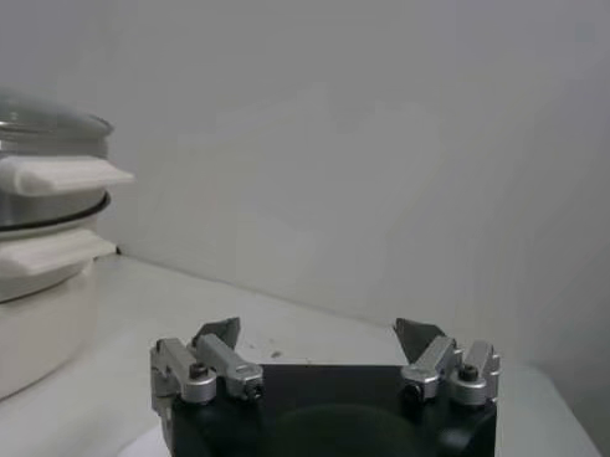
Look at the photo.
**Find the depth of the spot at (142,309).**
505 millimeters.

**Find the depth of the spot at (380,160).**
551 millimeters.

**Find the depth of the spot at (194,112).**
597 millimeters.

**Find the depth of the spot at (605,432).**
562 millimeters.

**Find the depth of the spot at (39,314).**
316 millimeters.

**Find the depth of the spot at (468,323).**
570 millimeters.

